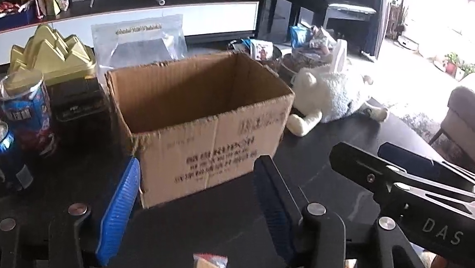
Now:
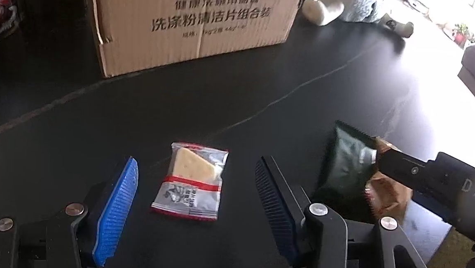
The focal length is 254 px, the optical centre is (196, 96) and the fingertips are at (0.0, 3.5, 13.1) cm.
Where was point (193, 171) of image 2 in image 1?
out of view
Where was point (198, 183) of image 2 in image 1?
out of view
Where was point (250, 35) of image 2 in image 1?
[242, 168]
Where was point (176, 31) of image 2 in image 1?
[190, 179]
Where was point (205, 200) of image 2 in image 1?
out of view
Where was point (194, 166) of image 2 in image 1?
out of view
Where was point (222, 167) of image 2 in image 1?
out of view
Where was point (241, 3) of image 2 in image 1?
[235, 155]
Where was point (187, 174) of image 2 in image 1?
out of view
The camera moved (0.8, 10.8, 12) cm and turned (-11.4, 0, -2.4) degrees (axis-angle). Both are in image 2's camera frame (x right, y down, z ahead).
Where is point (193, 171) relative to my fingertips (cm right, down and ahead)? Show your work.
Match in image 1: out of view, so can't triangulate
Estimated depth ≈ 17.6 cm
Right of the camera ≈ -0.2 cm
Down from the camera ≈ 5.4 cm
From the fingertips = (right, down, depth) - fingertips = (-0.2, 5.4, 17.6) - (0.0, 3.5, 13.1) = (-0.2, 1.9, 4.5) cm
Between the fingers? no
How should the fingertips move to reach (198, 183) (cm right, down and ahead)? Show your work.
Match in image 1: out of view, so can't triangulate
Estimated depth ≈ 17.1 cm
Right of the camera ≈ 0.2 cm
Down from the camera ≈ 6.2 cm
From the fingertips = (right, down, depth) - fingertips = (0.2, 6.2, 17.1) - (0.0, 3.5, 13.1) = (0.2, 2.7, 4.0) cm
Between the fingers? no
